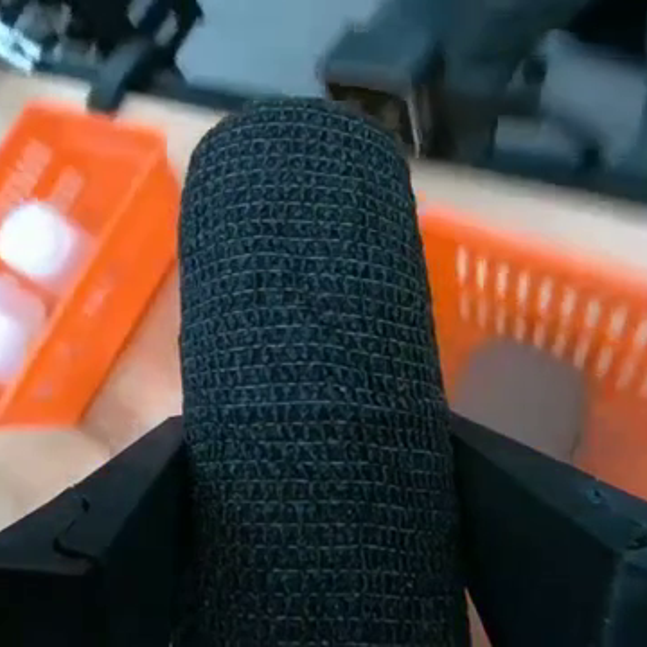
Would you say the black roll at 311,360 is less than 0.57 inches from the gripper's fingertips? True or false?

False

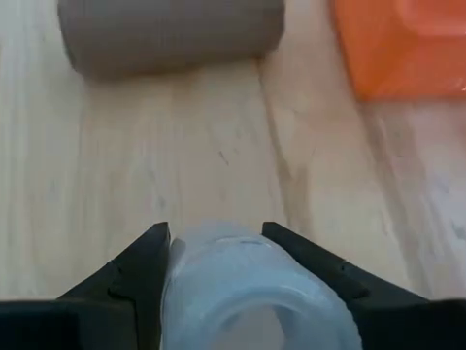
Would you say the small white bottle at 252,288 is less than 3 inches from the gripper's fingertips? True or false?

True

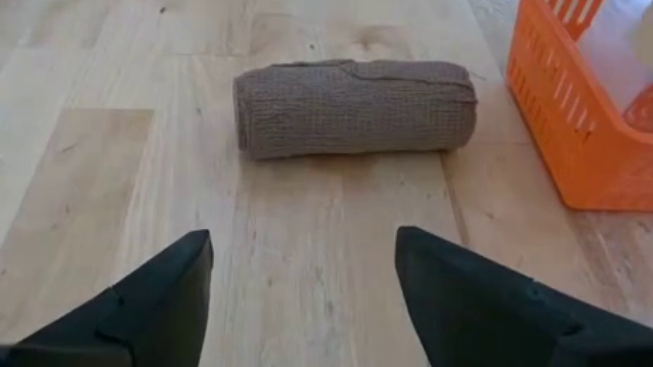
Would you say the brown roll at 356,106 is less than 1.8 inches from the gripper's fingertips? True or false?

False

